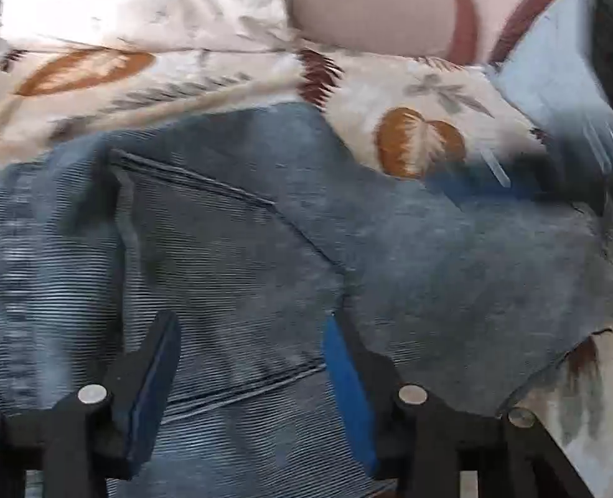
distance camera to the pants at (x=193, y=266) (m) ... 0.16
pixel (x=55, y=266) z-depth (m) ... 0.12
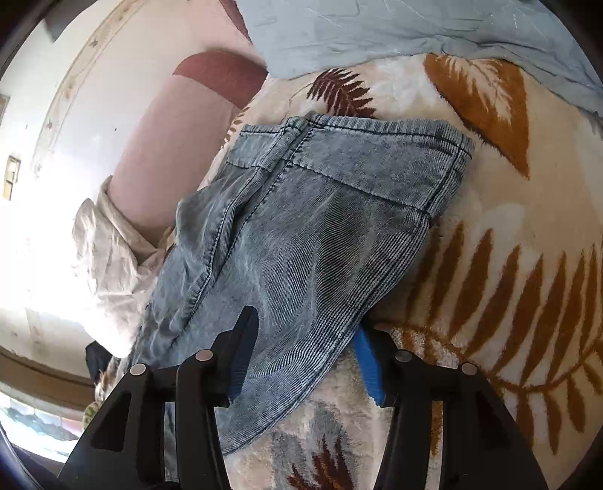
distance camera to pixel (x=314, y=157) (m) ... 0.18
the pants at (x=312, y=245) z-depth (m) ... 0.14
